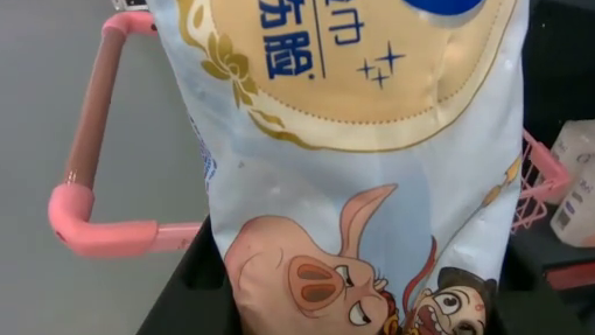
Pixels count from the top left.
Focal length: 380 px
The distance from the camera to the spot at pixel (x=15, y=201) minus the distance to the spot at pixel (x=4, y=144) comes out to -0.23 metres.
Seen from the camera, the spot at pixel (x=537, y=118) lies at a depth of 0.78 metres.
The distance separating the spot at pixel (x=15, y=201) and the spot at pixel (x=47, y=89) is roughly 0.63 metres.
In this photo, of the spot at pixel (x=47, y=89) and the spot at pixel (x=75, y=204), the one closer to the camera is the spot at pixel (x=75, y=204).
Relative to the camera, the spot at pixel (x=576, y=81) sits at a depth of 0.72 metres.
